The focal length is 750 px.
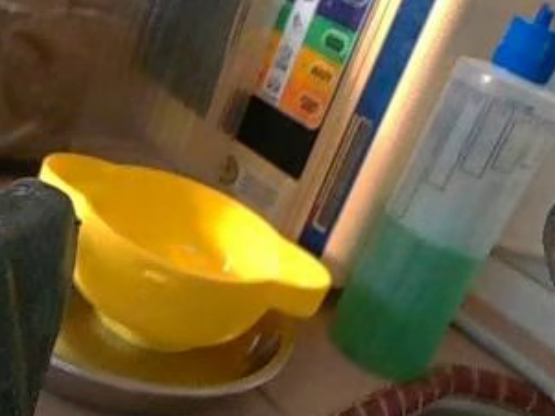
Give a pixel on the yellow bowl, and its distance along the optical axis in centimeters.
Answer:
(177, 267), 30.4 centimeters

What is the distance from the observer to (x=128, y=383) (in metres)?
0.275

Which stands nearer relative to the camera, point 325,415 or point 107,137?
point 325,415

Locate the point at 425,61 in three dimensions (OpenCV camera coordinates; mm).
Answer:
(76, -76, 382)

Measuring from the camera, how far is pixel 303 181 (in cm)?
42.9

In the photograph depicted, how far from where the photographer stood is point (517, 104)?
353 millimetres

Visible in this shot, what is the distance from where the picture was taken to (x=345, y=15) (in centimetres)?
40.9

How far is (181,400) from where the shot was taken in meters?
0.288

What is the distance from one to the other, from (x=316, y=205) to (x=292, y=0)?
0.402 ft

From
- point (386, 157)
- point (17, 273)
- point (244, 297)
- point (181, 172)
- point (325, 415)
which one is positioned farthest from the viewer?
point (181, 172)

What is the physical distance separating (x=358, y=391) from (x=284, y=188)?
0.123 meters

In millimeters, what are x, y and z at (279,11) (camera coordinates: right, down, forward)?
(1, -114, 428)

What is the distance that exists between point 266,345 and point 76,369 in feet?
0.323

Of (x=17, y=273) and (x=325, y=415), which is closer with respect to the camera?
(x=17, y=273)

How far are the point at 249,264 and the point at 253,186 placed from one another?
0.094 metres

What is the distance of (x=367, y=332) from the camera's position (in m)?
0.400

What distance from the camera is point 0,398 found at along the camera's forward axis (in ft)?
0.249

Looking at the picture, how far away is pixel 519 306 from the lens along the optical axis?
53.5 cm
